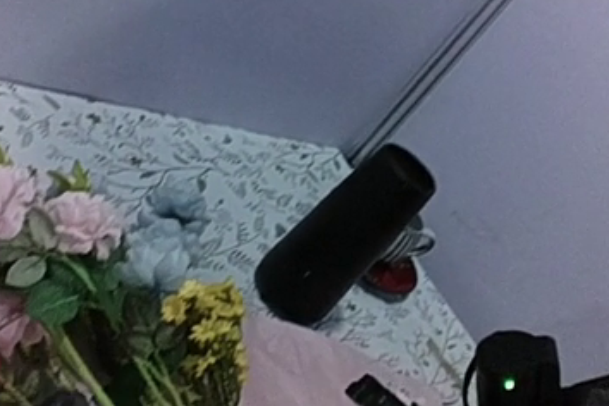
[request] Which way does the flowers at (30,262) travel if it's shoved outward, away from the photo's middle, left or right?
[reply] Left.
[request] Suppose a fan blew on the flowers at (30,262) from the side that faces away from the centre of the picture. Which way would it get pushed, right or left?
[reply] Right.
